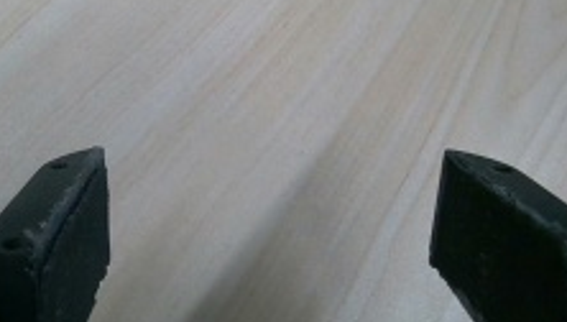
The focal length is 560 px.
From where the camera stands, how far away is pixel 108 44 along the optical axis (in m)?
0.14

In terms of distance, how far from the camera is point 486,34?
0.584 feet

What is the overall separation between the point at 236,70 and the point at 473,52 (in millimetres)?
75

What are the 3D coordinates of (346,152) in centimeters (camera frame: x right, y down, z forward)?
(1.6, -0.2, 15.0)

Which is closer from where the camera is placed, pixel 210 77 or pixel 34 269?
pixel 34 269

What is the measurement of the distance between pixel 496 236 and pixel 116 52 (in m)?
0.10

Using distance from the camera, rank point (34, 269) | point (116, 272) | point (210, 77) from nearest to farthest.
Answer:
point (34, 269)
point (116, 272)
point (210, 77)

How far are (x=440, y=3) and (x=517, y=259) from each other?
0.12 m

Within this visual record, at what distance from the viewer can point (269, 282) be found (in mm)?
133

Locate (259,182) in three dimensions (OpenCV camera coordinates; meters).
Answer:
(-0.007, 0.005, 0.141)

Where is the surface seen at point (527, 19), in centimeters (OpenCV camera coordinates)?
(7.7, -4.5, 18.5)

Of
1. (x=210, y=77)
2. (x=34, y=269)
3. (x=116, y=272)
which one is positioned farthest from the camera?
(x=210, y=77)

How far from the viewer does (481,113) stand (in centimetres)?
16.6

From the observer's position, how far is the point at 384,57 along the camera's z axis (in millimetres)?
165

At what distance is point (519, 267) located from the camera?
79 millimetres

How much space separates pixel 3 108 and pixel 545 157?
0.486 ft

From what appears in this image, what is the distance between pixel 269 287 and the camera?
0.13 m

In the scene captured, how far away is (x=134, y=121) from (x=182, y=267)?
3.9 centimetres

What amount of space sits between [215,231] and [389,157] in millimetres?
52

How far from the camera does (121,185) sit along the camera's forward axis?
13.1 cm

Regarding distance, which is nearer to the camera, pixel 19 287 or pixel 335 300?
pixel 19 287

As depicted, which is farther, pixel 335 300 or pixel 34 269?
pixel 335 300

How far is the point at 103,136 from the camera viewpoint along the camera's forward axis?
0.439 feet
